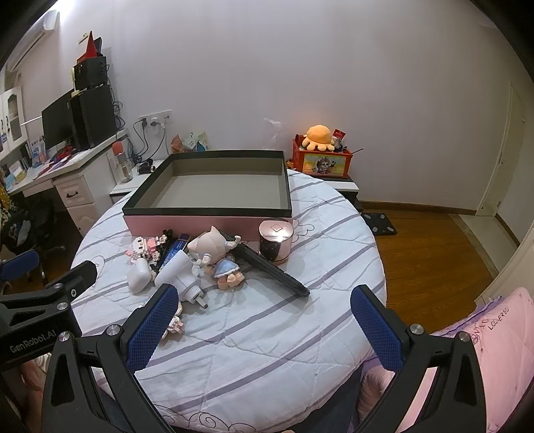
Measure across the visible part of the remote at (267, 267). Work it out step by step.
True size ≈ 10.9 cm
Edges: (235, 247), (309, 293)
Size in the image = √((309 − 235)² + (293 − 247)²) = 87 px
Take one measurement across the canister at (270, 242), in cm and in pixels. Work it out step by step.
True size ≈ 4.2 cm
Edges: (259, 242), (292, 242)
Size in the image = 292 − 259 = 33 px
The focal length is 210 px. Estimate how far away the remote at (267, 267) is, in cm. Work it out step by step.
Distance = focal length × true size / size in the image = 210 × 10.9 / 87 = 26.3 cm
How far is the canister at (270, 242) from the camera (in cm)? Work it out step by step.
Distance = focal length × true size / size in the image = 210 × 4.2 / 33 = 26.7 cm
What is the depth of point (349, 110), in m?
1.083
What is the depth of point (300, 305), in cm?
23.4
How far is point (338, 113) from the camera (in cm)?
110.5
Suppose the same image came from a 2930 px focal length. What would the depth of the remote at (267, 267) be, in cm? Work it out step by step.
Distance = focal length × true size / size in the image = 2930 × 10.9 / 87 = 367.1 cm
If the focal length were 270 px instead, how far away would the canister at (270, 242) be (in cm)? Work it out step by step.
Distance = focal length × true size / size in the image = 270 × 4.2 / 33 = 34.4 cm
